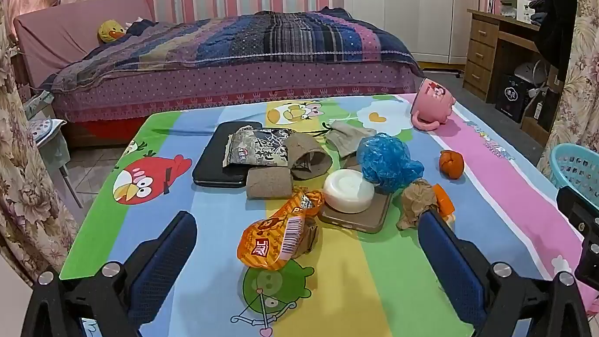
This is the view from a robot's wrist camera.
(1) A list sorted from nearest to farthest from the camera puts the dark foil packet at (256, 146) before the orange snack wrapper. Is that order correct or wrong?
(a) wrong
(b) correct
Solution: a
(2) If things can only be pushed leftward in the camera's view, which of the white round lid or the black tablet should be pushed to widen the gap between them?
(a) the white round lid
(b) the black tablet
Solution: b
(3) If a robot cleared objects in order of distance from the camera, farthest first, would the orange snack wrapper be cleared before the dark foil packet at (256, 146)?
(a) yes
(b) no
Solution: b
